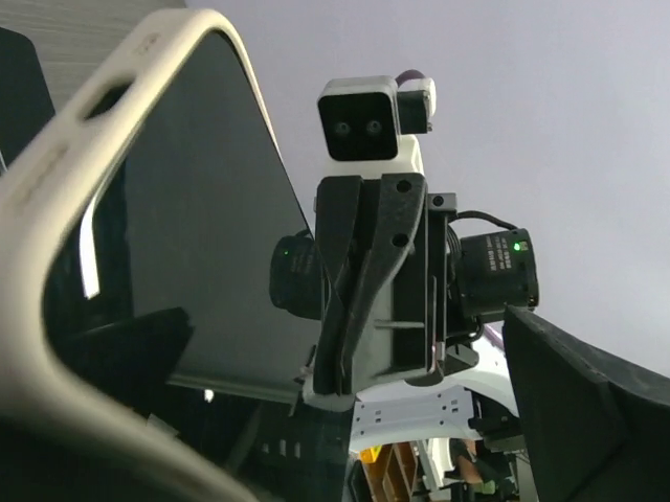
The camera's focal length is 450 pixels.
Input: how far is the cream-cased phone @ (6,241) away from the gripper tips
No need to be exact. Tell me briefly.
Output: Straight-line range from the fingertips to the cream-cased phone @ (6,241): 11 centimeters.
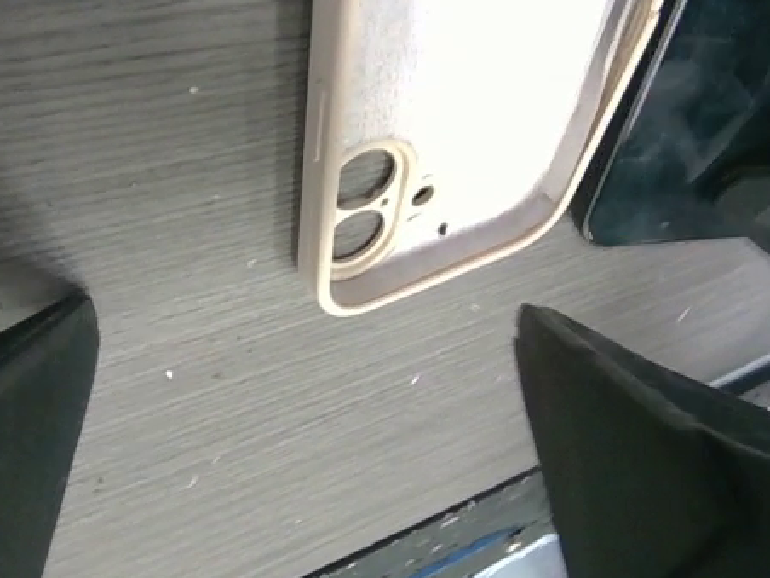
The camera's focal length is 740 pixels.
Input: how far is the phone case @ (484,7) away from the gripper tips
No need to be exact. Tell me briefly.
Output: Straight-line range from the fingertips to the phone case @ (484,7): 7 centimeters.
